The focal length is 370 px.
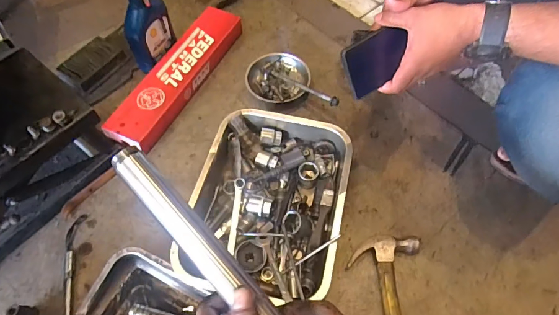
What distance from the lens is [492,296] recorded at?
0.642 meters

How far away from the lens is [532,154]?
0.457 meters

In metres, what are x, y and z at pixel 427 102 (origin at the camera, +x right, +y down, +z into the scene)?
(0.379, -0.142, 0.940)

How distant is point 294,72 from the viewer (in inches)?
34.64

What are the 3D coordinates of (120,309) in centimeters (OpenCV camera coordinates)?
(-27.2, 26.1, 62.8)

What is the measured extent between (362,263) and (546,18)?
0.456 metres

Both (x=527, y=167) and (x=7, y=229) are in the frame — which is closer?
(x=527, y=167)

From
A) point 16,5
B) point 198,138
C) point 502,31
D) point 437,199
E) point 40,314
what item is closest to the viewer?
point 502,31

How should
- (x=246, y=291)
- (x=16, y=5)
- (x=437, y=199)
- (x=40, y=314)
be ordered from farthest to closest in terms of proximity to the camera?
(x=16, y=5) > (x=437, y=199) > (x=40, y=314) > (x=246, y=291)

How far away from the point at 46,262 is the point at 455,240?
30.06 inches

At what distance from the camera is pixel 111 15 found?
3.555 feet

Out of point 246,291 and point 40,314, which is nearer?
point 246,291

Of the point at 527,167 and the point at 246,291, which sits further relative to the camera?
the point at 527,167

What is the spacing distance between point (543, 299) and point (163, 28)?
3.089 ft

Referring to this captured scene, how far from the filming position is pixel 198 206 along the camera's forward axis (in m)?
0.692

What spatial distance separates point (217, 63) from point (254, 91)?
143mm

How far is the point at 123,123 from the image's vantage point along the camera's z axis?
2.522 feet

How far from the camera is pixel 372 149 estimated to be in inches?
31.50

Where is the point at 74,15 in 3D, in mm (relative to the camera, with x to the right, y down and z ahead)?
(-591, -409, 1054)

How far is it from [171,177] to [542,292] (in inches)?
28.47

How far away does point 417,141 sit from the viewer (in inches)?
31.84

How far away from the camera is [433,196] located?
0.743 meters

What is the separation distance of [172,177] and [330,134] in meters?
0.334
